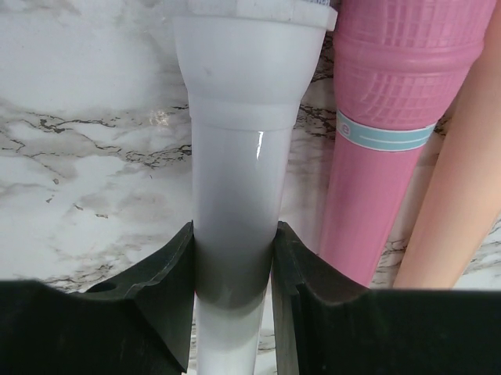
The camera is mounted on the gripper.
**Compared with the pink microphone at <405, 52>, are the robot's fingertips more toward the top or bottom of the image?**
The robot's fingertips are nearer the bottom of the image than the pink microphone at <405, 52>.

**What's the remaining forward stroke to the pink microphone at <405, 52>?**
Along the tool axis, the pink microphone at <405, 52> sits beyond the tool tip by 0.6 cm.

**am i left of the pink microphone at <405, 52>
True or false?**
true

